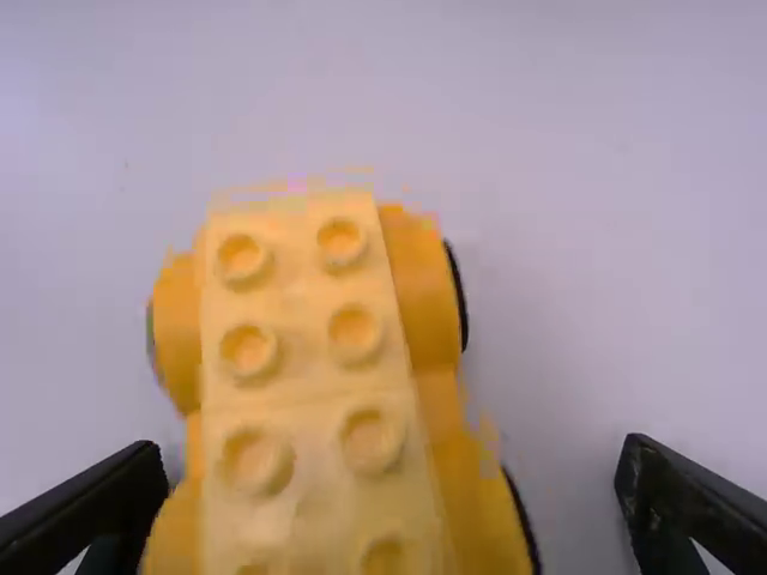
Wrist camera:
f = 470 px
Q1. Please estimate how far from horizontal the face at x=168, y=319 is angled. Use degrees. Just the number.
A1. 17

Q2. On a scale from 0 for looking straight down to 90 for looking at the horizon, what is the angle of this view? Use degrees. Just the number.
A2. 28

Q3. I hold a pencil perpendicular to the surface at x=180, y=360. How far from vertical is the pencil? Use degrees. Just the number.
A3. 34

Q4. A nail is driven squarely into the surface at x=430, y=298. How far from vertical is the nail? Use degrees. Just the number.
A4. 23

